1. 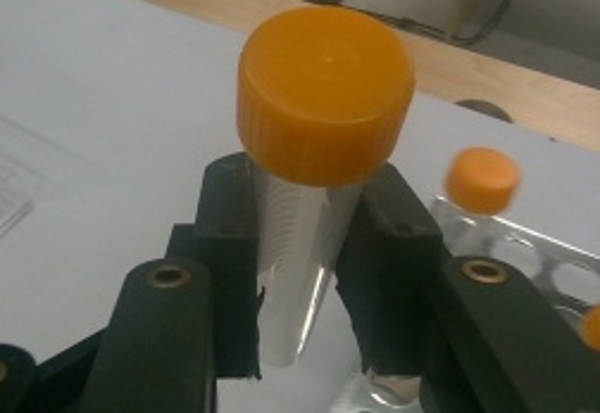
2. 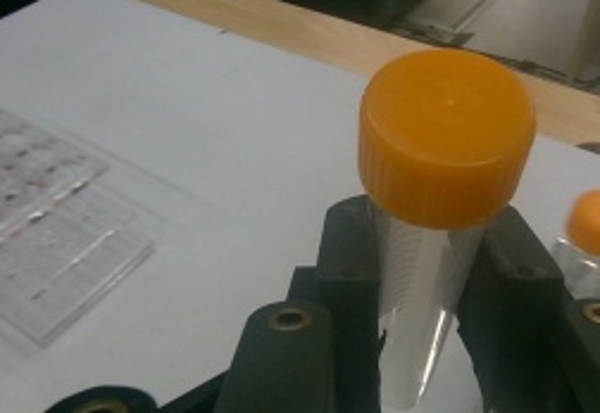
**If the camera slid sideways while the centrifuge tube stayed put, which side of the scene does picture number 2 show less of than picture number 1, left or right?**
right

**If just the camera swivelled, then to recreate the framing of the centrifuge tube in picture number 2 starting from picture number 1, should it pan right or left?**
left

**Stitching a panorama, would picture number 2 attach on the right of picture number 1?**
no

